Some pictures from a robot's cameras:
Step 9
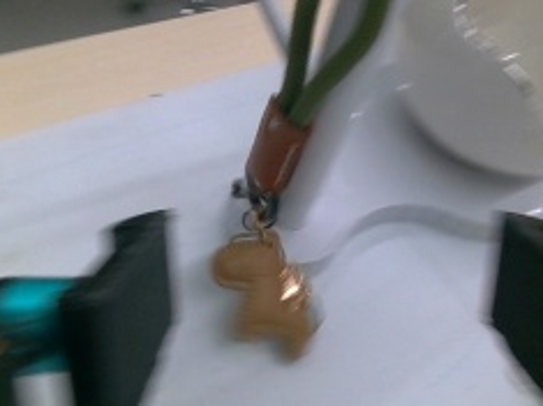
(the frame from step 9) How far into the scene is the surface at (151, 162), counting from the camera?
10.1 inches
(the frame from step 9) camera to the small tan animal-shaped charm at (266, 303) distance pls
8.3 inches
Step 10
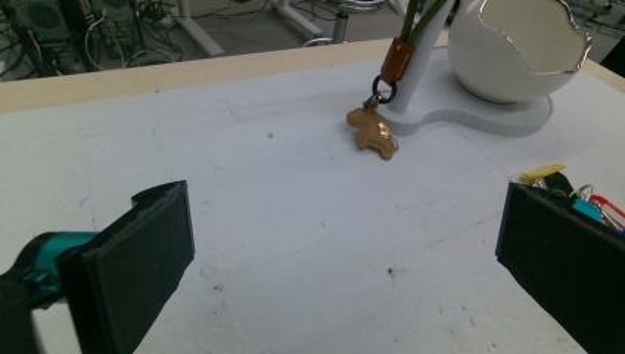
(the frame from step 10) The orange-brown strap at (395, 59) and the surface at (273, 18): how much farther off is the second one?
63.9 inches
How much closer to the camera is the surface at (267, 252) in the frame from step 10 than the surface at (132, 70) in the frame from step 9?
3.9 inches
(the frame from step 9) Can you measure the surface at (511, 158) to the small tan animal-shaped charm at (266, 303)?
5.5 inches
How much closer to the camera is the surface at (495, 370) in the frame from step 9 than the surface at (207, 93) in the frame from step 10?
3.6 inches
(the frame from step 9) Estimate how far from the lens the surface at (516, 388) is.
8.7 inches
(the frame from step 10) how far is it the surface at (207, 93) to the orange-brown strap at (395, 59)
7.2 inches
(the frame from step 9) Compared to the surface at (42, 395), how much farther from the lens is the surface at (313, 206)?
1.8 inches
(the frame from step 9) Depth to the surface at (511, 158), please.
9.5 inches
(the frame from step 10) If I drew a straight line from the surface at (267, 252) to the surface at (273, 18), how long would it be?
77.4 inches
